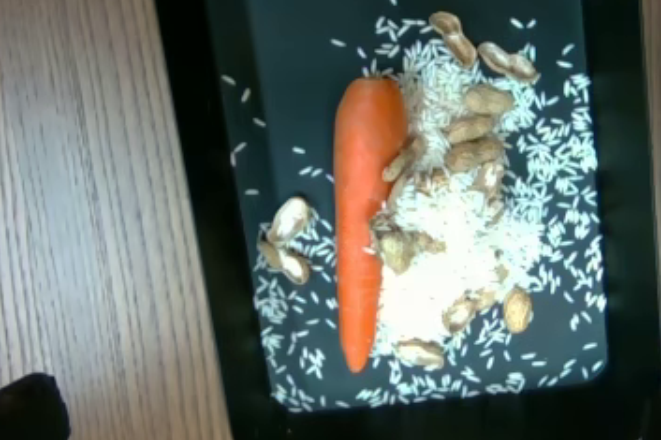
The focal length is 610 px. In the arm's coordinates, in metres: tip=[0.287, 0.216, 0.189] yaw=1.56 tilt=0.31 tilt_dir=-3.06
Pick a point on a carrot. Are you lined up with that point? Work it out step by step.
Carrot: at (366, 212)
Spot straight below the gripper: (365, 217)
Error right in the image ≈ 0.001 m
Error up in the image ≈ 0.002 m
Image right, in the arm's axes = (cos(yaw), sin(yaw)) = (cos(1.56), sin(1.56)) = (0.011, 1.000)
Image up, in the arm's axes = (-sin(yaw), cos(yaw)) = (-1.000, 0.011)
Move = error right * image right + error up * image up = 0.001 * (0.011, 1.000) + 0.002 * (-1.000, 0.011) = (-0.002, 0.001) m
Target = tip + move = (0.287, 0.216) + (-0.002, 0.001) = (0.285, 0.217) m
Distance to move = sqrt((-0.002)^2 + 0.001^2) = 0.002 m
Lined up (within 0.02 m)? 0.002 < 0.02, so yes
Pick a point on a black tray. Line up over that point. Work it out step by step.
Black tray: at (191, 81)
Spot straight below the gripper: (365, 217)
Error right in the image ≈ -0.079 m
Error up in the image ≈ 0.057 m
Image right, in the arm's axes = (cos(yaw), sin(yaw)) = (cos(1.56), sin(1.56)) = (0.011, 1.000)
Image up, in the arm's axes = (-sin(yaw), cos(yaw)) = (-1.000, 0.011)
Move = error right * image right + error up * image up = -0.079 * (0.011, 1.000) + 0.057 * (-1.000, 0.011) = (-0.058, -0.078) m
Target = tip + move = (0.287, 0.216) + (-0.058, -0.078) = (0.229, 0.138) m
Distance to move = sqrt((-0.058)^2 + (-0.078)^2) = 0.097 m
Already lined up (within 0.02 m)? 0.097 >= 0.02, so no
